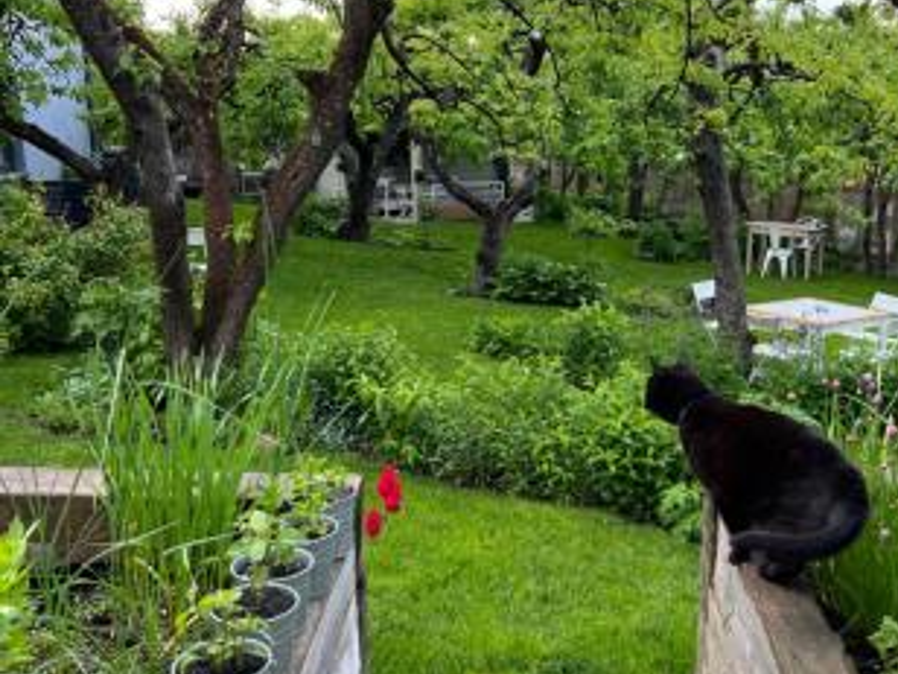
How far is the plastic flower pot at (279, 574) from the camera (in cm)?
191.6
